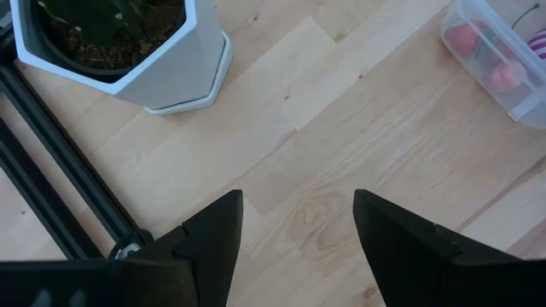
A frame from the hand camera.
1. How far does the surface at (88, 232) lie from the point of view of this shot (cm)?
32.3
2. Depth to the surface at (130, 58), please. Answer in cm.
20.4
3. How far is the surface at (354, 103) from me, looking through this camera (cm)?
30.5
4. Less than 47 cm between the lens and the surface at (355, 80)? Yes or no?
Yes
5. What is the depth value of the surface at (141, 135) (cm)?
32.5
6. Let me know the depth of the surface at (258, 239). Answer in cm.
30.7
7. what depth is the surface at (416, 72) at
Answer in cm.
30.1
